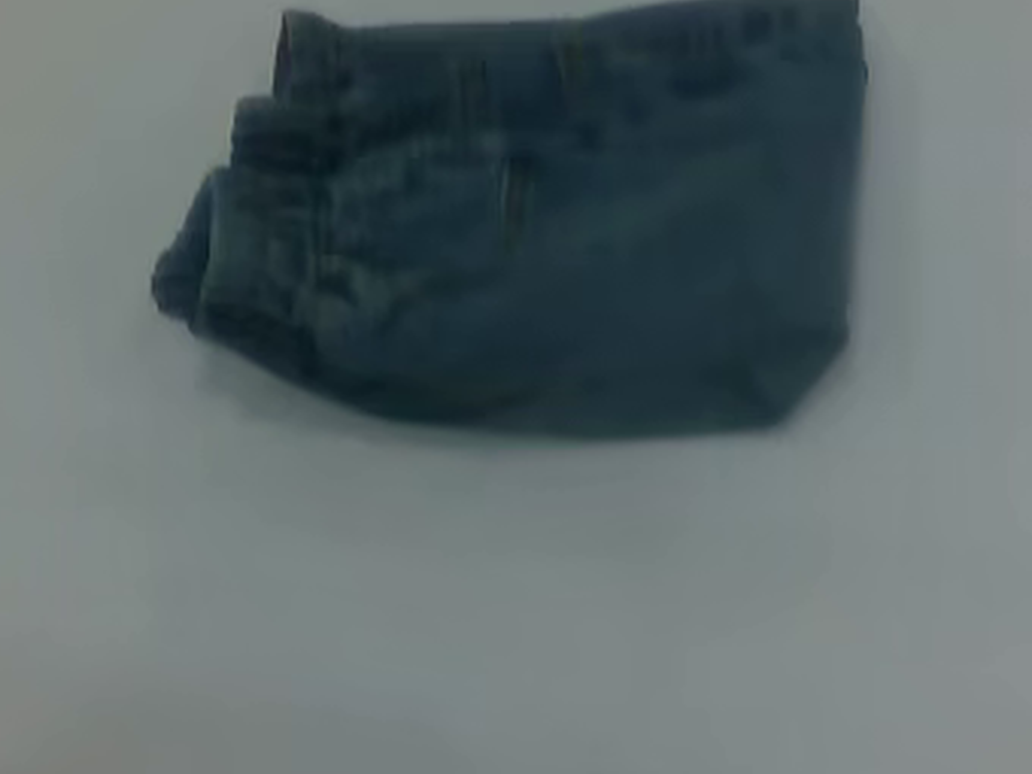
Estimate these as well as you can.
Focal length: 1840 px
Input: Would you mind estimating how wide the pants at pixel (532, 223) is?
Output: The width across the pants at pixel (532, 223) works out to 256 millimetres.
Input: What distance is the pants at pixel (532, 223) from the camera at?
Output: The image puts the pants at pixel (532, 223) at a depth of 705 millimetres.
